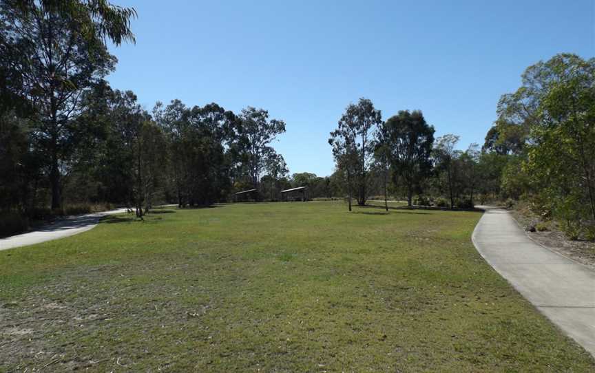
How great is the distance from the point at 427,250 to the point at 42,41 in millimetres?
26359

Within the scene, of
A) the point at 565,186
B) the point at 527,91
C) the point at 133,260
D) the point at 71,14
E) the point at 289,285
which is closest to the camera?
the point at 71,14

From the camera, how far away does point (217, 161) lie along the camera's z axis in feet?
191

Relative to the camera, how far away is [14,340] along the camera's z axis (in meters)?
4.20

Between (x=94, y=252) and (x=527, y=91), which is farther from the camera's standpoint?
(x=527, y=91)

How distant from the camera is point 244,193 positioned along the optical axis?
219 feet

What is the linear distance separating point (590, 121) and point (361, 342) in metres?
10.4

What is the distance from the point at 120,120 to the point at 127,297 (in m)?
31.7

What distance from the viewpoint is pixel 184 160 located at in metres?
47.7

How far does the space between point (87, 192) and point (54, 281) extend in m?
41.4

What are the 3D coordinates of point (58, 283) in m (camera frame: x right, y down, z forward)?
(-4.84, 1.97, 6.83)

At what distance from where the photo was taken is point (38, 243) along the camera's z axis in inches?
503

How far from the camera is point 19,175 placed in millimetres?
22984

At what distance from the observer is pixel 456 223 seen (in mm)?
21625

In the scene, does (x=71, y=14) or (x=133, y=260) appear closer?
(x=71, y=14)

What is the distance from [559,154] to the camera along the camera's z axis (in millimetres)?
10414

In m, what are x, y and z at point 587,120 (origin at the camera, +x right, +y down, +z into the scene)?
(8.45, -1.93, 9.82)

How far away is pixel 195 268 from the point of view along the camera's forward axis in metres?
8.23

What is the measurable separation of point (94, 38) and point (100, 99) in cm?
3242

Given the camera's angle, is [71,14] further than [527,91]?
No

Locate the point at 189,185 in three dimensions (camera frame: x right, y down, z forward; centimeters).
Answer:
(-1553, -15, 4831)

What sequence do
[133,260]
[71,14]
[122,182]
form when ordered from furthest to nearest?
[122,182] → [133,260] → [71,14]

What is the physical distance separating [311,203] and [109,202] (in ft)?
96.6
